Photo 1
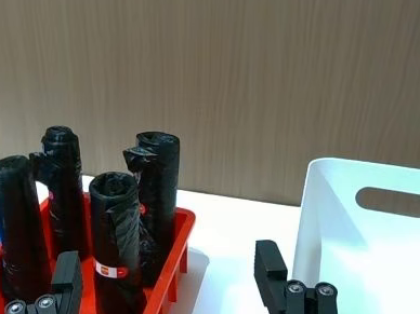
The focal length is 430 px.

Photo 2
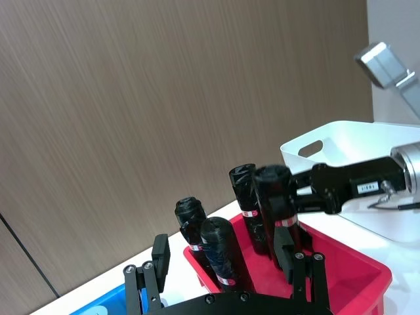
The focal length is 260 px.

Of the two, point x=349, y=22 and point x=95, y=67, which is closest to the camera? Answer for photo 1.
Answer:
Point x=349, y=22 is closest.
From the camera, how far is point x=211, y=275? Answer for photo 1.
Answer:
Somewhere near 50.0 centimeters.
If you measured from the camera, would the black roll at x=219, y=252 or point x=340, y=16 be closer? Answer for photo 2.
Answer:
The black roll at x=219, y=252 sits closer.
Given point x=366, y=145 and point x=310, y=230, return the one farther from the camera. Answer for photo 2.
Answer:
My answer is point x=366, y=145.
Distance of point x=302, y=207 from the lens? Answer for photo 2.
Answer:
Approximately 30.4 centimeters.
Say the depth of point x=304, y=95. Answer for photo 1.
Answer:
It's roughly 57.6 centimeters from the lens.
